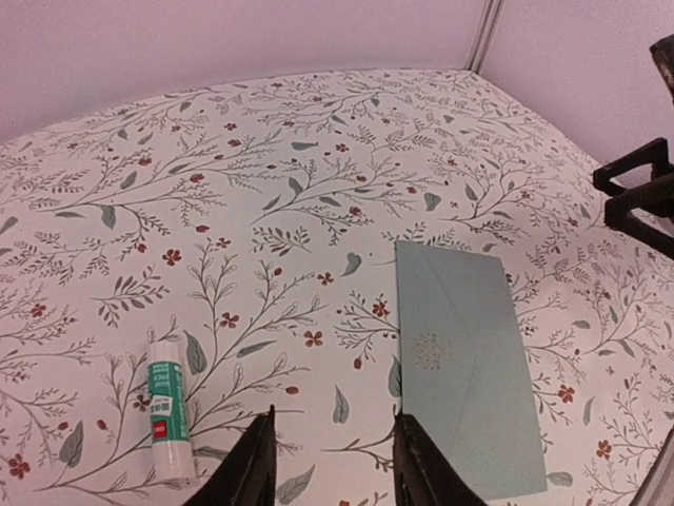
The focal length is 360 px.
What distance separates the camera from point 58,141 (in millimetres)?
369

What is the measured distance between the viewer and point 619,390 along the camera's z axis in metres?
0.242

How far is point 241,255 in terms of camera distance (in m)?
0.290

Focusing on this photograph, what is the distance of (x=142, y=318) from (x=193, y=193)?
14.2 centimetres

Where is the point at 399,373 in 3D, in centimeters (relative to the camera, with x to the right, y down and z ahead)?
(4.7, 8.9, 24.1)

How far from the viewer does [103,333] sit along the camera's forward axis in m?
0.224

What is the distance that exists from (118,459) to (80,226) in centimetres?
22.0

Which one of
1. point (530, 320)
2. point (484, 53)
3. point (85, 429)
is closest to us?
point (85, 429)

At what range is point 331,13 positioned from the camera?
0.525 meters

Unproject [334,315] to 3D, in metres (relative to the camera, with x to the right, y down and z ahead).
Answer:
(0.000, 0.051, 0.266)

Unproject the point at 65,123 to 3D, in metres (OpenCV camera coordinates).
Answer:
(-0.386, -0.179, 0.397)

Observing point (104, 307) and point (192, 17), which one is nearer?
point (104, 307)

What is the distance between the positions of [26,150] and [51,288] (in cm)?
26.9

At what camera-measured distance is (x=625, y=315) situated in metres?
0.303

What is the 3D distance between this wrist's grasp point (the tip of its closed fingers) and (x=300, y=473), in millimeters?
127

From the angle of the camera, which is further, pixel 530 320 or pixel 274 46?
pixel 274 46

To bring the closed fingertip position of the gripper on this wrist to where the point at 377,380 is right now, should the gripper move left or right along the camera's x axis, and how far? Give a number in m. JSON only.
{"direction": "right", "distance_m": 0.030}

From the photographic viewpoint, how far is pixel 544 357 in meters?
0.261

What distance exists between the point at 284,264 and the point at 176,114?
0.294 meters

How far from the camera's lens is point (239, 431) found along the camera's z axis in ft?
0.651

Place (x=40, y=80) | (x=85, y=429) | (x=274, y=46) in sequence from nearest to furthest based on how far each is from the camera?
1. (x=85, y=429)
2. (x=40, y=80)
3. (x=274, y=46)

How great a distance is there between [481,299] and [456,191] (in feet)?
0.489

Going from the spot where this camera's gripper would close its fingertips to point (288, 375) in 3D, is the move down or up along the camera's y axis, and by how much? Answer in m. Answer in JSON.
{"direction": "down", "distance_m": 0.034}

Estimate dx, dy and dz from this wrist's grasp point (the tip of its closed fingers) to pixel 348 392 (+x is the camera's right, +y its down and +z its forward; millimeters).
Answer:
(9, 45, 133)

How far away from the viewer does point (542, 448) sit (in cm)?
20.7

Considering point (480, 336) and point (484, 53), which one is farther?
point (484, 53)

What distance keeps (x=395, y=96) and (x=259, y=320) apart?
0.449 metres
